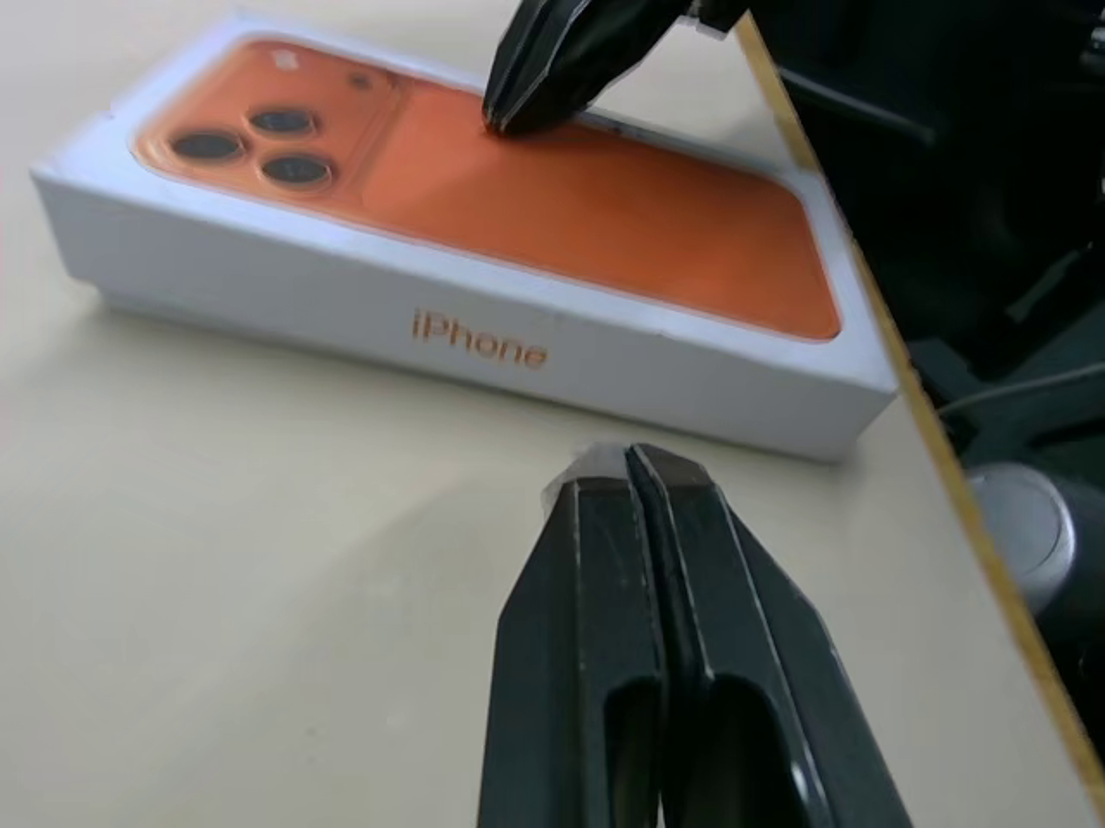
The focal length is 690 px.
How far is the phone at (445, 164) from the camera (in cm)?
15.4
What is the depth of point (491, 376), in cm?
14.2
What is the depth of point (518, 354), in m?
0.137
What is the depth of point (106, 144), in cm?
12.5
